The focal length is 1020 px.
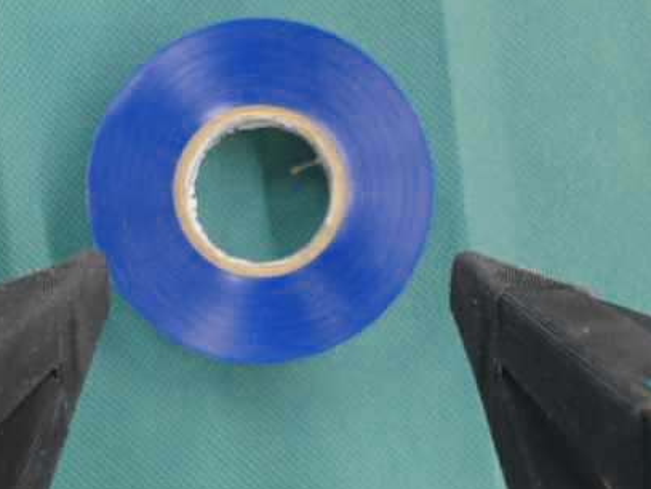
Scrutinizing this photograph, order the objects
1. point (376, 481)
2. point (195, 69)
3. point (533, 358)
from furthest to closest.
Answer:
point (376, 481)
point (195, 69)
point (533, 358)

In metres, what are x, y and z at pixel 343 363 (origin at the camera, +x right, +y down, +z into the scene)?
(0.004, 0.028, 0.237)

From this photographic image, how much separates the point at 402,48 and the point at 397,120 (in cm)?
2.7

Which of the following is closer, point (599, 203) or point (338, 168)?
point (338, 168)

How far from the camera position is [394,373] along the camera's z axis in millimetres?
238

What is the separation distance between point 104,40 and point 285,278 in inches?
2.80

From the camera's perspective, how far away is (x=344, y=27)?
238 mm

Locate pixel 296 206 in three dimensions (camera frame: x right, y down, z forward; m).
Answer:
(-0.007, -0.009, 0.237)

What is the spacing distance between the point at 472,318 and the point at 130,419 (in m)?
0.10

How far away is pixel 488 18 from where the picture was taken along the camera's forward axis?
0.24 metres

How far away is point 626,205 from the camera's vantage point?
0.24 m

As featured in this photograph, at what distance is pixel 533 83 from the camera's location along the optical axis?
241 millimetres

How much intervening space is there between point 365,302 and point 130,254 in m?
0.05

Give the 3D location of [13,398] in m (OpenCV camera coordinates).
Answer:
(-0.041, 0.020, 0.131)

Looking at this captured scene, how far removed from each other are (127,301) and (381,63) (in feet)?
0.27

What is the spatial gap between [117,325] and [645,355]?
0.486 feet

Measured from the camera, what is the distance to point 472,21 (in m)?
0.24

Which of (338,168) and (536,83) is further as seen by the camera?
(536,83)

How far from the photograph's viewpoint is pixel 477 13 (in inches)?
9.47

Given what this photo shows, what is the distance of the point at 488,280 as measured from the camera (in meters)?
0.15

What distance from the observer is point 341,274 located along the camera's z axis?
220mm

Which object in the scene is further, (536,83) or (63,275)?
(536,83)

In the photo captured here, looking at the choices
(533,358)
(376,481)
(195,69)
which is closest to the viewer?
(533,358)
